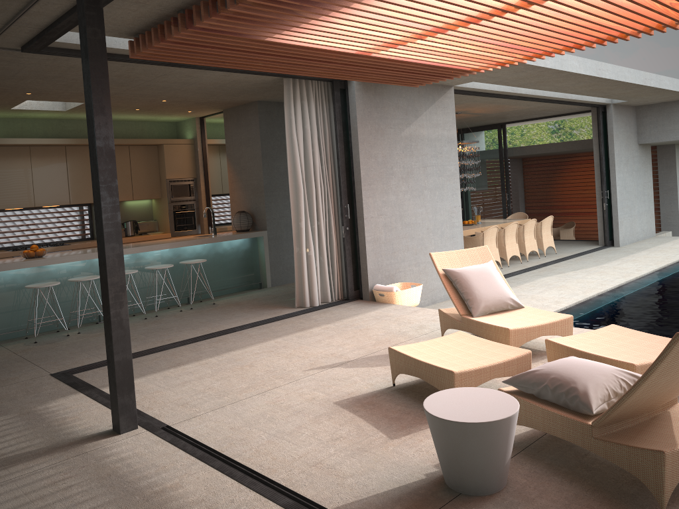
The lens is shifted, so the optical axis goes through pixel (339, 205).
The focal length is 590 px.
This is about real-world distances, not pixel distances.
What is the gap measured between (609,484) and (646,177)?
13556 mm

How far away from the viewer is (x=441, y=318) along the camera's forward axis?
5.58 m

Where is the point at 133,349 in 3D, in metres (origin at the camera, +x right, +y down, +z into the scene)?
(-2.11, 1.48, 5.99)

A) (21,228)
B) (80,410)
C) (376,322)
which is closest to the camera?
(80,410)

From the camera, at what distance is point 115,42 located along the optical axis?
5470 mm

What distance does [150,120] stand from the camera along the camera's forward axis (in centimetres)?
1067

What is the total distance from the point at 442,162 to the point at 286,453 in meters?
6.15

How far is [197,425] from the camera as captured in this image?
3.93m

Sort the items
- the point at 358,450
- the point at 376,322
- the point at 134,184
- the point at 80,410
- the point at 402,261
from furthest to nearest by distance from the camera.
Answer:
1. the point at 134,184
2. the point at 402,261
3. the point at 376,322
4. the point at 80,410
5. the point at 358,450

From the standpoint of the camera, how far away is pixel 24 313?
22.9 ft

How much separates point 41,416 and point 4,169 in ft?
18.8

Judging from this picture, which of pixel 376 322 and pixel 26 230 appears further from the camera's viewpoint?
pixel 26 230

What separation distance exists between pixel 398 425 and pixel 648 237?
43.1 feet

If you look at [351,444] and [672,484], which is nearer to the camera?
[672,484]

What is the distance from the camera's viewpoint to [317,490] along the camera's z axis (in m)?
2.97

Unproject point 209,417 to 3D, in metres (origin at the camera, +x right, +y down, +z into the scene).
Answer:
(-0.90, 1.47, 4.06)

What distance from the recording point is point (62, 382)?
503cm

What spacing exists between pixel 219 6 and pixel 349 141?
12.9ft

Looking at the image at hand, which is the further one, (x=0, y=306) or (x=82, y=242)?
(x=82, y=242)

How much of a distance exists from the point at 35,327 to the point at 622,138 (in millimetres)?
12580

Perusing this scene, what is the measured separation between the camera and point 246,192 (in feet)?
31.5

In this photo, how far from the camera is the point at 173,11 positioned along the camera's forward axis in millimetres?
4523

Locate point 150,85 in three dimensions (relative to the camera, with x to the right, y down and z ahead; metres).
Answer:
(-2.37, -1.51, 7.35)
